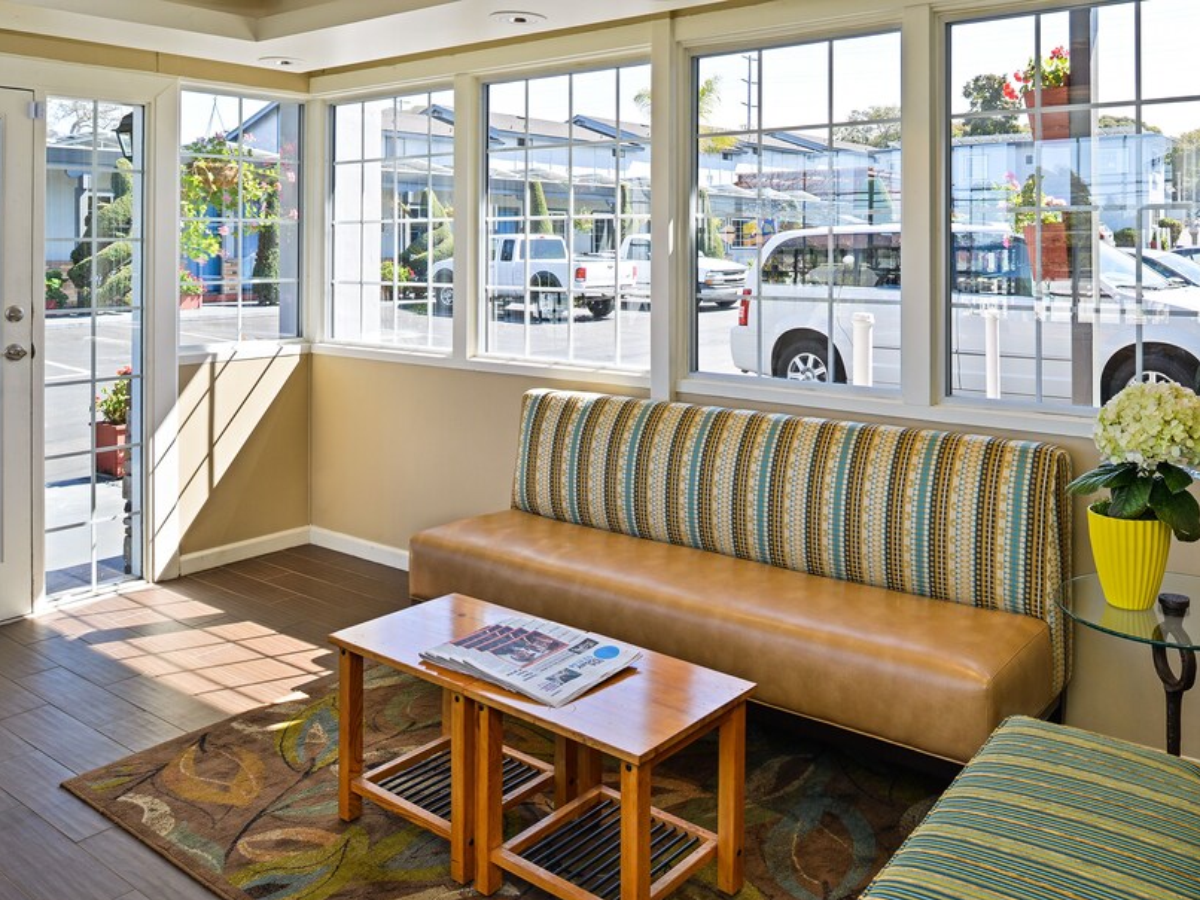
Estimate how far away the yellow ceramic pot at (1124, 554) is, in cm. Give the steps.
Opposite edges: (1129, 519), (1129, 611)
Physical size ≈ 20.8 cm
Size in pixels = 611 − 519 = 92 px
Focal length ≈ 1060 px
Distance from the camera = focal length × physical size / size in pixels = 1060 × 20.8 / 92 = 239.7 cm
